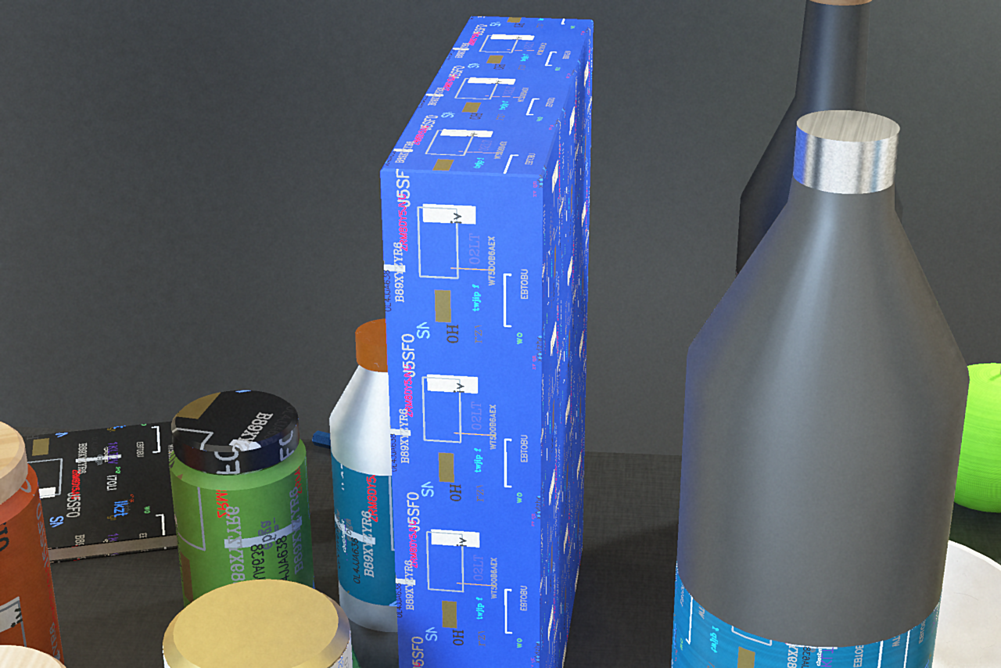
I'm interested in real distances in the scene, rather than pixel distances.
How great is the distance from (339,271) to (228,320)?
0.10 meters

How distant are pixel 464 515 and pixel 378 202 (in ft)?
2.11

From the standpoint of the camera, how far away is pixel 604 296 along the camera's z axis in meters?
1.24

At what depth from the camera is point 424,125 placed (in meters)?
0.59

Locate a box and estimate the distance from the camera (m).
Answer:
(490, 346), 0.577 m

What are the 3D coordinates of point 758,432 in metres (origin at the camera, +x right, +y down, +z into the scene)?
(0.077, 0.030, 0.491)

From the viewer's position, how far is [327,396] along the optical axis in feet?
4.27

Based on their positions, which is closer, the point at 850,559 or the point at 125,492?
the point at 850,559

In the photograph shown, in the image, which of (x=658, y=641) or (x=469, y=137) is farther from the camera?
(x=658, y=641)

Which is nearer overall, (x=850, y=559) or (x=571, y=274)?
(x=850, y=559)

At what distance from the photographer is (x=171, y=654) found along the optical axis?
57.0 centimetres

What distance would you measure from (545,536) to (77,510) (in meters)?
0.34

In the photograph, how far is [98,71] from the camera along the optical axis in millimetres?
1202

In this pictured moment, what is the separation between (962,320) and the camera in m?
1.22

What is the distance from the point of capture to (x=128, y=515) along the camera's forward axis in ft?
2.83

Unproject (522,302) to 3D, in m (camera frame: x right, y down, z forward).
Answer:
(0.007, -0.011, 0.568)

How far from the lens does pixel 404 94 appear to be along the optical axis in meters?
1.19

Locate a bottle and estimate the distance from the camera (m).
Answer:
(821, 431), 0.482 m

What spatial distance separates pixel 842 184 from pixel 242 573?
375 millimetres
